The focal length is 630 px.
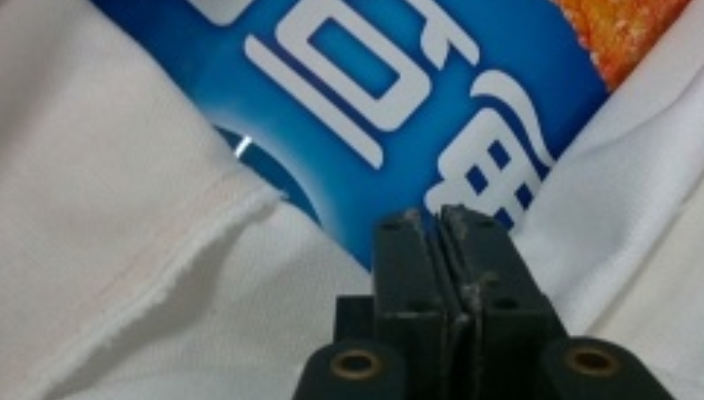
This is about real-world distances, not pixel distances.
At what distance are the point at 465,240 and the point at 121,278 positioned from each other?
2.32 inches

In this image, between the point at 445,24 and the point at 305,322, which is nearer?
the point at 305,322

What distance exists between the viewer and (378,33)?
13.1 centimetres

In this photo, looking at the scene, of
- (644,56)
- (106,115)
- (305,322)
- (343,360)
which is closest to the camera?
(343,360)

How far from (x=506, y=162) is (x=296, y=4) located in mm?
55

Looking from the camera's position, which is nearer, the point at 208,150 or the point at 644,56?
the point at 208,150

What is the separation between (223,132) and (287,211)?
0.02 metres

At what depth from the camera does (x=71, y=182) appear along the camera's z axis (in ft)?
0.37

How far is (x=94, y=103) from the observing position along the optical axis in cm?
11.9

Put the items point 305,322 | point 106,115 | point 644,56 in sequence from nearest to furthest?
point 305,322
point 106,115
point 644,56

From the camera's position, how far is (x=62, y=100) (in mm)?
119

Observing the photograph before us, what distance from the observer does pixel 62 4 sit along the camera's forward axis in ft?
0.40

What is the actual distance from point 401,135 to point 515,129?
0.02m

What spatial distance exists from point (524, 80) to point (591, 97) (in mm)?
20

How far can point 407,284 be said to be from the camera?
83 mm

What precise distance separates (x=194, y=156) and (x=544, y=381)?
76 millimetres

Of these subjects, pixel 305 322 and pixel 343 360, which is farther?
pixel 305 322

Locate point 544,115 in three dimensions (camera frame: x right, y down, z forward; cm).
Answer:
(4.2, -1.8, 13.5)

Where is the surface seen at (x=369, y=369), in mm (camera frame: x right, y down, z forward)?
(2, 19, 69)

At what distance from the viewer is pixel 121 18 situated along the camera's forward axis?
0.13 metres

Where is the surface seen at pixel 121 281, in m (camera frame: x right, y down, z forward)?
(-0.039, 0.014, 0.109)

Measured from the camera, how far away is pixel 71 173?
0.11 meters

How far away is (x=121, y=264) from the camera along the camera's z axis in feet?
0.36
